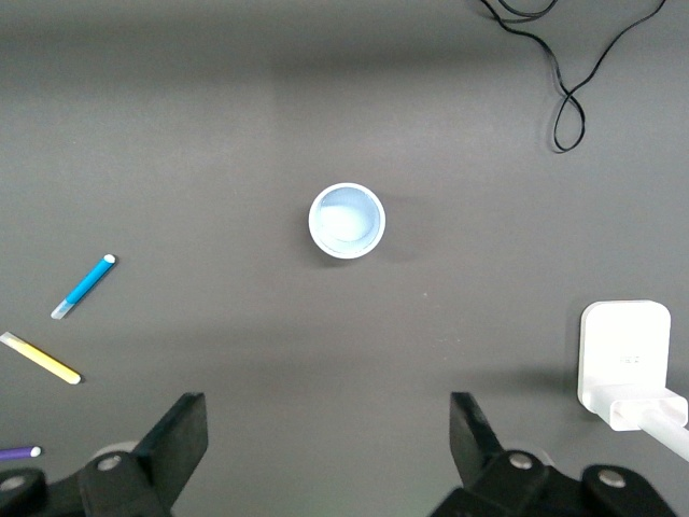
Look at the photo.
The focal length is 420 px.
### How far is point x=174, y=129 to point x=497, y=166 (centimeters)?
It comes to 45.5cm.

### How far is point x=171, y=476 to point x=516, y=155 (centimeters)?
It comes to 57.3cm.

### How far is point x=401, y=156 to point x=658, y=337 (centimeters)?
It comes to 45.2cm.

### Given point x=171, y=476 and point x=174, y=129, return the one farther from the camera.
That would be point x=174, y=129.

